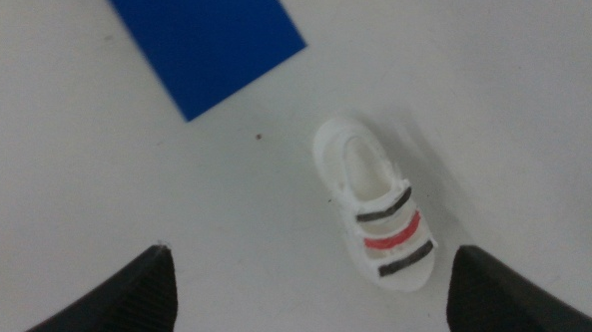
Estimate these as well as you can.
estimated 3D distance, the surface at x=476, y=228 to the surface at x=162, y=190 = 9 inches.
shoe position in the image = x=377, y=203
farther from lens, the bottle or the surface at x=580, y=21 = Bottle not found.
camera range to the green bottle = No green bottle visible.
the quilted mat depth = Not in frame.
